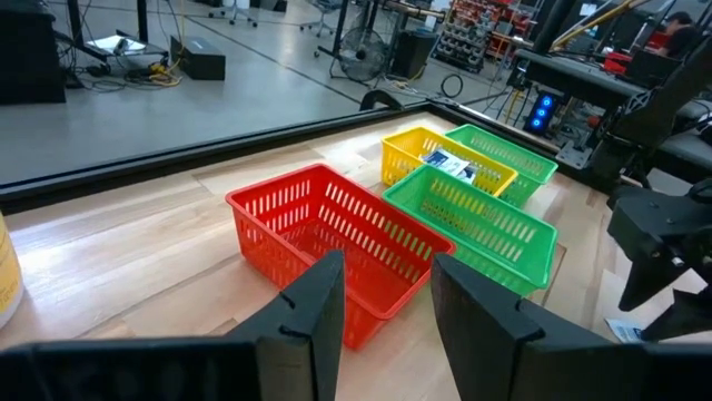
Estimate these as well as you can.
<question>What's the camera's distance to the surface at column 280, row 61?
[A] 5.997 m [B] 3.545 m [C] 10.144 m [D] 2.096 m</question>
<answer>[B] 3.545 m</answer>
<question>How far does the surface at column 215, row 222 lie from the point of view of this shot?
[A] 0.681 m [B] 0.350 m [C] 0.180 m</question>
<answer>[B] 0.350 m</answer>
<question>As seen in the photo, which lies farther from the camera: the surface at column 688, row 326 or the surface at column 581, row 235?
[A] the surface at column 688, row 326 [B] the surface at column 581, row 235</question>
<answer>[B] the surface at column 581, row 235</answer>
<question>i need the depth for the surface at column 543, row 369
[A] 0.053 m [B] 0.117 m</question>
<answer>[A] 0.053 m</answer>
<question>Which of the surface at column 358, row 46 and the surface at column 126, row 82 is at the greater distance from the camera?
[A] the surface at column 126, row 82 [B] the surface at column 358, row 46</question>
<answer>[B] the surface at column 358, row 46</answer>
